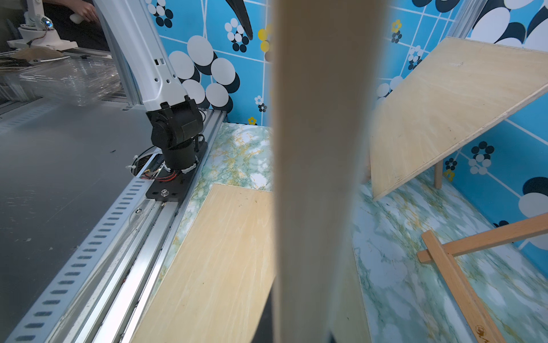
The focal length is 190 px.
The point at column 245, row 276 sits 28.2 cm from the camera.
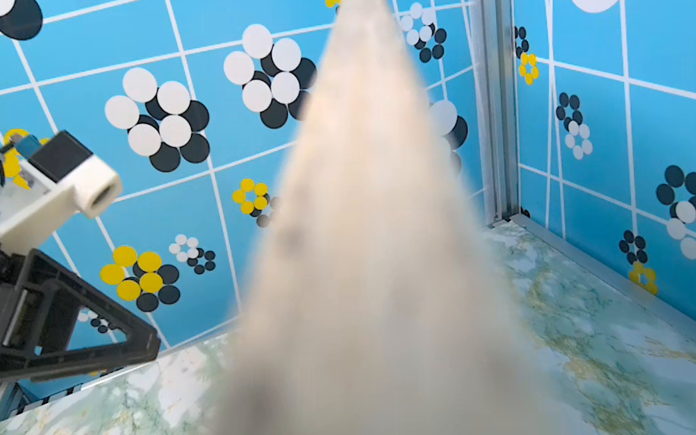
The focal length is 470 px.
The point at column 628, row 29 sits 44.8 cm from the camera.
